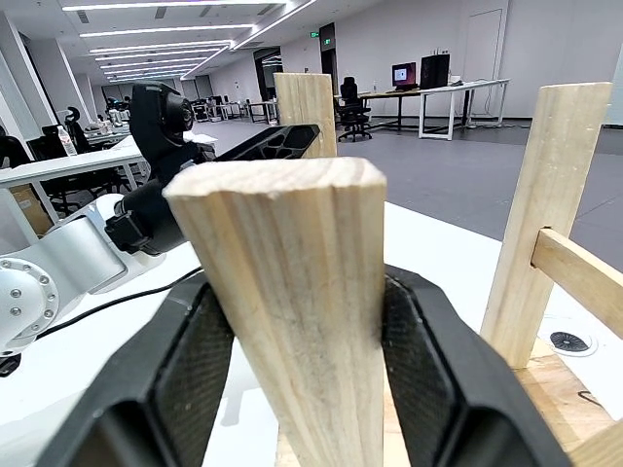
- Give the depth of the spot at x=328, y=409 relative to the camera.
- 9.2 cm
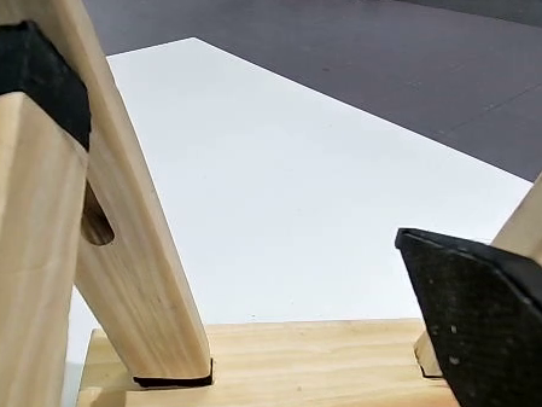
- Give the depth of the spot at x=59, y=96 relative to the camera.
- 7.0 cm
